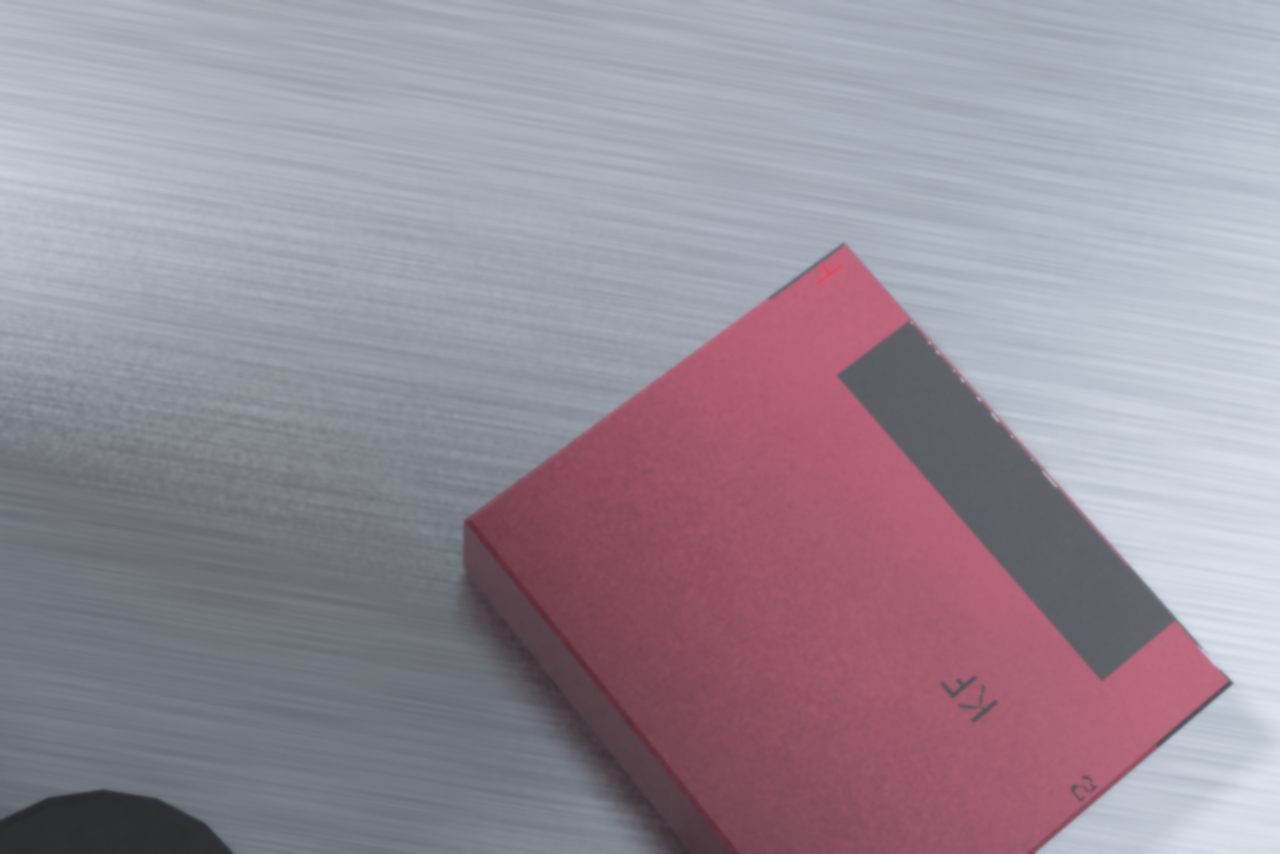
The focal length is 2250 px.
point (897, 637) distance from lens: 32.5 cm
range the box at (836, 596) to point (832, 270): 5.1 cm
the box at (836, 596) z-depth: 32.6 cm
